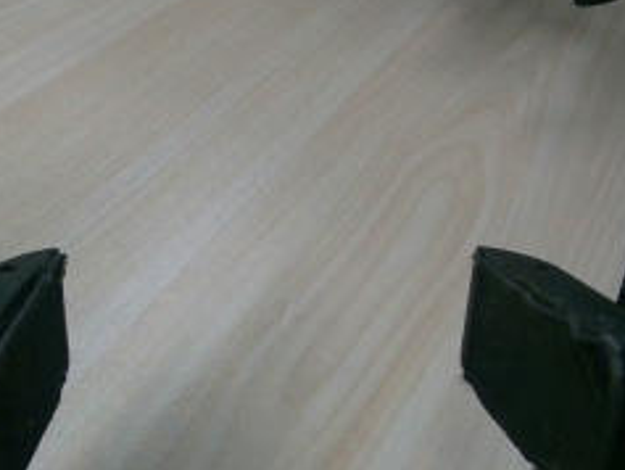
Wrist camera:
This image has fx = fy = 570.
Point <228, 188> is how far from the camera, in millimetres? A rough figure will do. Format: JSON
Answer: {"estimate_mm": 177}
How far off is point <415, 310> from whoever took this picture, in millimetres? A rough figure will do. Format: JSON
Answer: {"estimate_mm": 171}
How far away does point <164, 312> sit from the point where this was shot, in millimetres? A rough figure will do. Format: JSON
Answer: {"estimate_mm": 145}
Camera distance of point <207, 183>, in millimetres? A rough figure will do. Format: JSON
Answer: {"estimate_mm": 176}
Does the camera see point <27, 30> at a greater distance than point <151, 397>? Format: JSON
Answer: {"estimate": true}
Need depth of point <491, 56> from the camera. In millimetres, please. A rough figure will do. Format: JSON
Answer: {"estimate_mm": 273}
